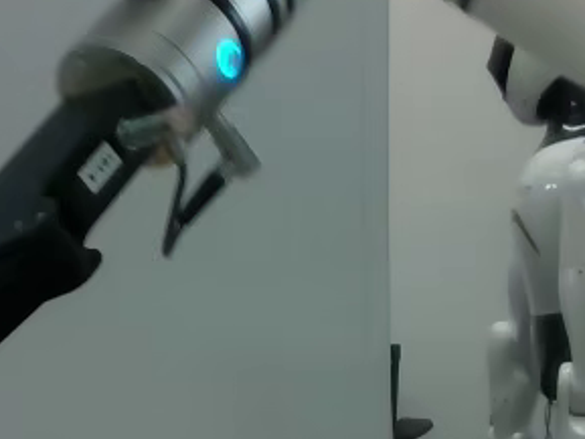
> Find the depth of point 559,330.
Around 2.07 m.
> Looking at this photo, is point 326,183 or point 521,423 farther from where the picture was taken?
I think point 521,423.
> Which has the larger distance to the camera, point 476,71 or point 533,207?
Point 476,71 is more distant.
